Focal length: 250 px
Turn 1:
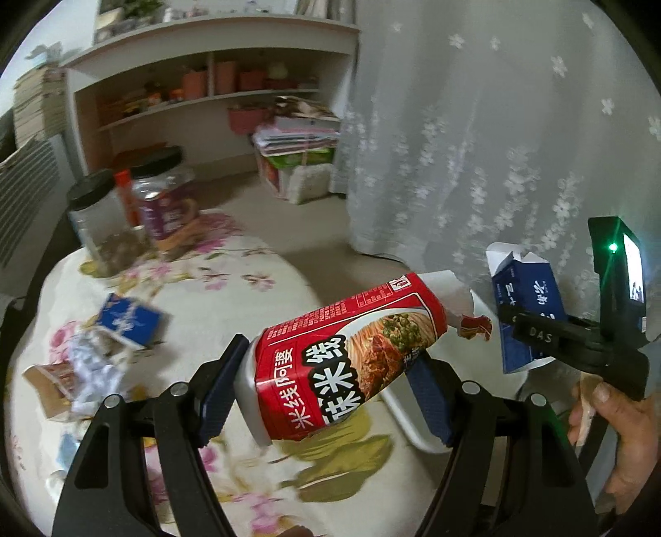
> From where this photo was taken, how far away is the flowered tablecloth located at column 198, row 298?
Around 0.311 m.
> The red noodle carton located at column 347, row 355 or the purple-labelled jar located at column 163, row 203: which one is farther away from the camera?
The purple-labelled jar.
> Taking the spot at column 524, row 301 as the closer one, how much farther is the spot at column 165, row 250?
Around 0.156 m.
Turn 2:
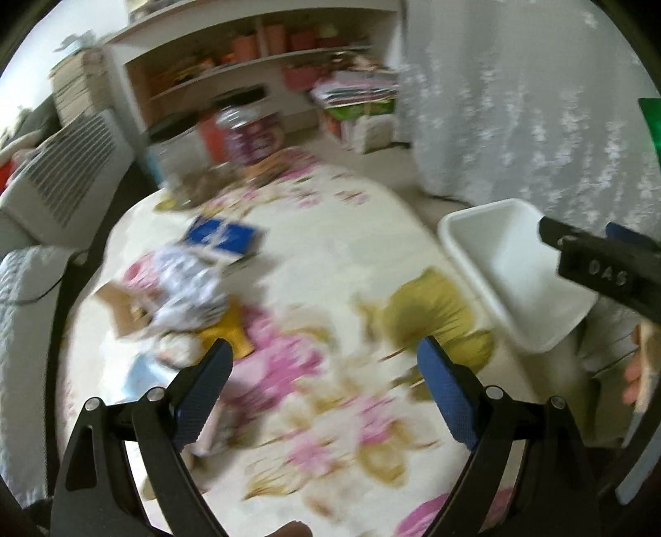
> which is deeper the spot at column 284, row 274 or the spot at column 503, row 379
The spot at column 284, row 274.
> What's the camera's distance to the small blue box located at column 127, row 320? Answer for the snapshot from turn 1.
Around 0.246 m.
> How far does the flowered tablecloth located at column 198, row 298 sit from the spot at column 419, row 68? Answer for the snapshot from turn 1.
Around 0.603 m.
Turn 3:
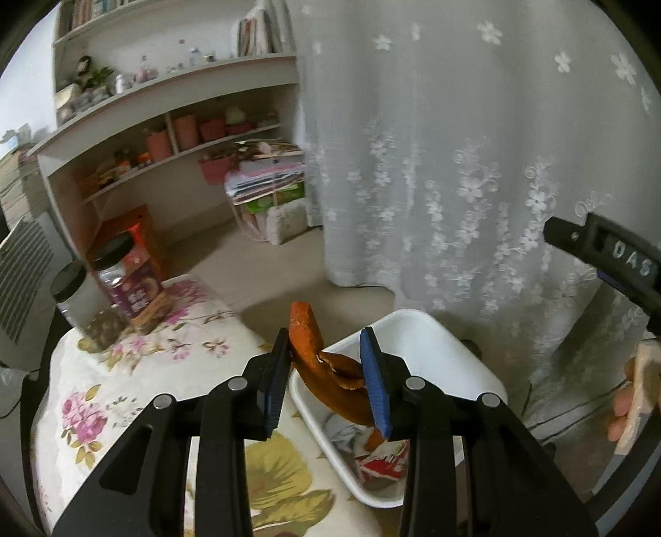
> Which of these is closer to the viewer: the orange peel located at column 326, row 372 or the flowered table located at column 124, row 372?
The orange peel.
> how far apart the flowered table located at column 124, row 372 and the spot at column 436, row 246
Around 0.584 m.
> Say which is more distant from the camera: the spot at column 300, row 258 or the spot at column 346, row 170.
The spot at column 300, row 258.
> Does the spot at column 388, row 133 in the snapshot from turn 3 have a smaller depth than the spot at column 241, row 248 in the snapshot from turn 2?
Nope.
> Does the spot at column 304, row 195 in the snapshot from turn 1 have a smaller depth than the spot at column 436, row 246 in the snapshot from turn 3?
Nope.
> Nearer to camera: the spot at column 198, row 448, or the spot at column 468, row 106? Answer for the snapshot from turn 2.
The spot at column 198, row 448.
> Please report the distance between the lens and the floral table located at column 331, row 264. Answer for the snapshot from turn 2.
Around 0.284 m.
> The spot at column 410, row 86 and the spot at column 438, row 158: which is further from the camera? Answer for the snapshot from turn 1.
The spot at column 438, row 158.
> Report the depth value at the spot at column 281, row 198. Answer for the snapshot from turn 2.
Around 0.366 m.
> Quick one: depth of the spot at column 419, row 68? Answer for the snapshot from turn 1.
Around 0.383 m.
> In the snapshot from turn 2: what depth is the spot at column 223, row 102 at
Around 0.291 m.
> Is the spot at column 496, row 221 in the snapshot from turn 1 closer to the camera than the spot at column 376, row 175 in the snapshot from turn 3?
Yep.
